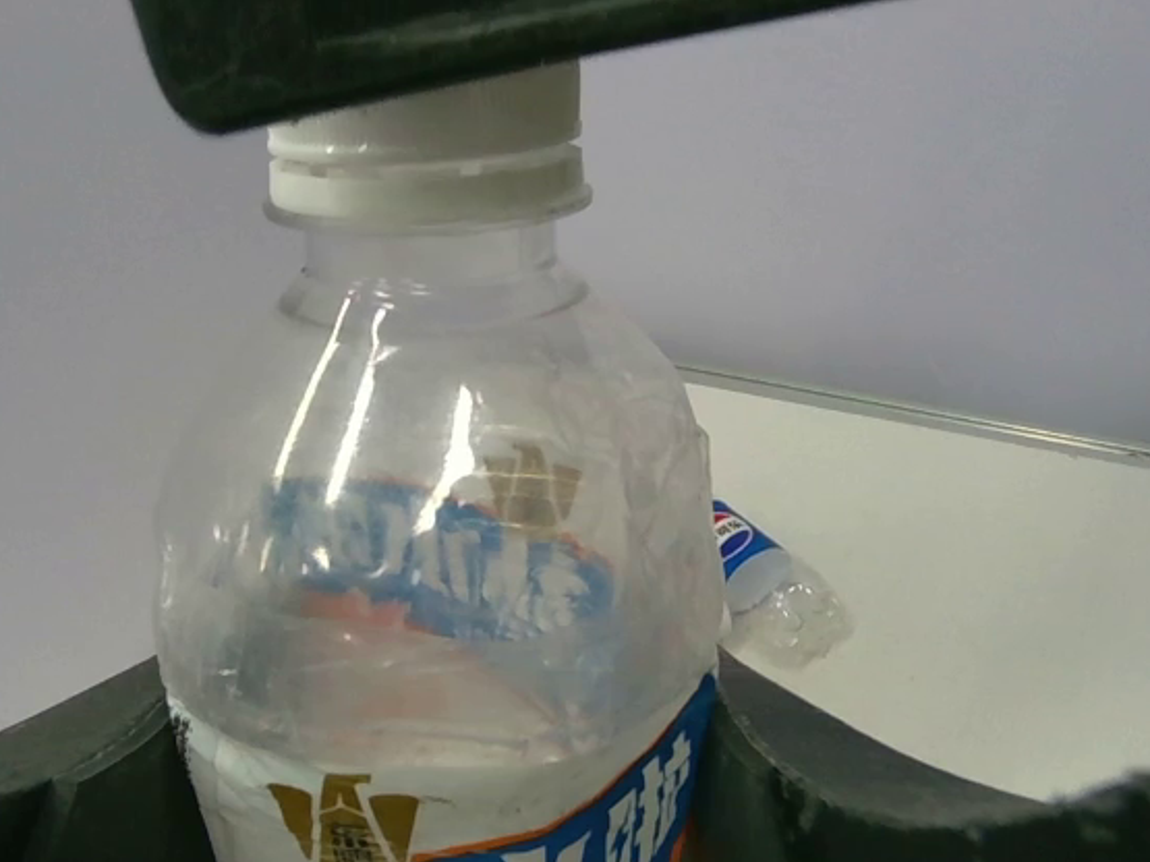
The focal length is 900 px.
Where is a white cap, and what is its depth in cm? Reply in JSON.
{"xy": [446, 156], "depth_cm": 7.6}
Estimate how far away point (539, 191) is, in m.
0.081
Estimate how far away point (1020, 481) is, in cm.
72.3
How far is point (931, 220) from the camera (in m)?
0.756
